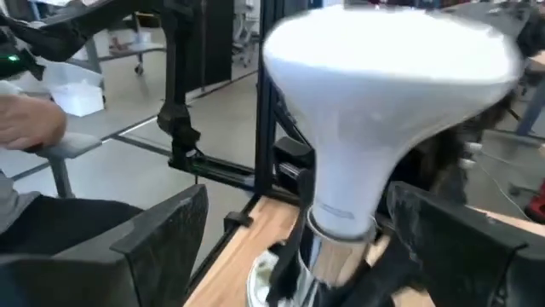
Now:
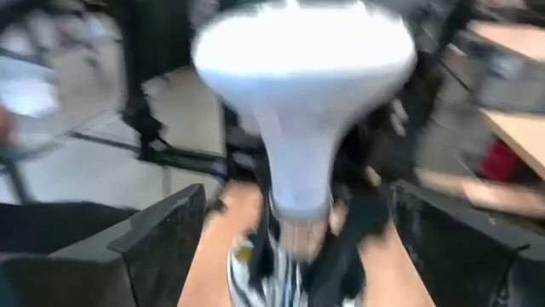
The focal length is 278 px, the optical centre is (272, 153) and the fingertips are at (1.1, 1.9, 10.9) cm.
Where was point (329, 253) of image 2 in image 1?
[360, 285]
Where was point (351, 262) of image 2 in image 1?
[383, 301]
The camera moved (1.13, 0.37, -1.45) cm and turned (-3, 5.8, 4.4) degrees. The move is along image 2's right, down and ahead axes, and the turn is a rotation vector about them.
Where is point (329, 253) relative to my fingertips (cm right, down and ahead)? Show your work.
Same point in image 1: (360, 285)
Lens distortion: small
Corrected for the turn = (360, 285) rotated by (3, -5.8, -4.4) degrees = (337, 259)
Disparity in x = 337 - 329 = 8 px, too small to triangulate
Depth ≈ 17.3 cm
Right of the camera = (x - centre x) × depth / focal length = (329 - 272) × 17.3 / 278 = 3.5 cm
Down from the camera = (y - centre y) × depth / focal length = (253 - 153) × 17.3 / 278 = 6.2 cm
From the fingertips = (right, down, depth) - fingertips = (3.5, 6.2, 17.3) - (1.1, 1.9, 10.9) = (2.4, 4.3, 6.4) cm
Between the fingers? no
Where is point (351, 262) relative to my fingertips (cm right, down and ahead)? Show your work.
Same point in image 1: (383, 301)
Lens distortion: small
Corrected for the turn = (383, 301) rotated by (3, -5.8, -4.4) degrees = (359, 271)
Disparity in y = 271 - 262 = 9 px, too small to triangulate
Depth ≈ 16.7 cm
Right of the camera = (x - centre x) × depth / focal length = (351 - 272) × 16.7 / 278 = 4.7 cm
Down from the camera = (y - centre y) × depth / focal length = (262 - 153) × 16.7 / 278 = 6.5 cm
From the fingertips = (right, down, depth) - fingertips = (4.7, 6.5, 16.7) - (1.1, 1.9, 10.9) = (3.6, 4.6, 5.8) cm
Between the fingers? no
